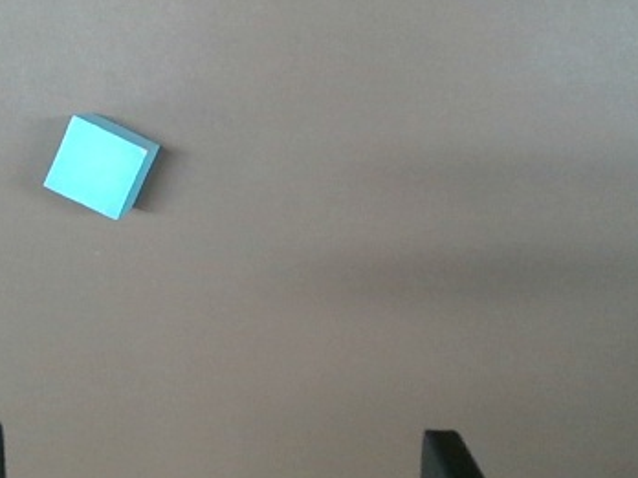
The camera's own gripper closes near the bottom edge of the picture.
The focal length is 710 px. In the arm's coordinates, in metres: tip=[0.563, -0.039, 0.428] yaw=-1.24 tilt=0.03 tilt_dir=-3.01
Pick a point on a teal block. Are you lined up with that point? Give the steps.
Teal block: pixel (103, 162)
Spot straight below the gripper: (250, 211)
Error right in the picture: about -0.107 m
Error up in the picture: about 0.047 m
Picture right, in the arm's axes = (cos(yaw), sin(yaw)) = (cos(-1.24), sin(-1.24)) = (0.325, -0.946)
Picture up, in the arm's axes = (-sin(yaw), cos(yaw)) = (0.946, 0.325)
Move = error right * picture right + error up * picture up = -0.107 * (0.325, -0.946) + 0.047 * (0.946, 0.325) = (0.010, 0.116) m
Target = tip + move = (0.563, -0.039) + (0.010, 0.116) = (0.573, 0.077) m
Distance to move = sqrt(0.010^2 + 0.116^2) = 0.116 m
Lined up (within 0.02 m)? 0.116 >= 0.02, so no
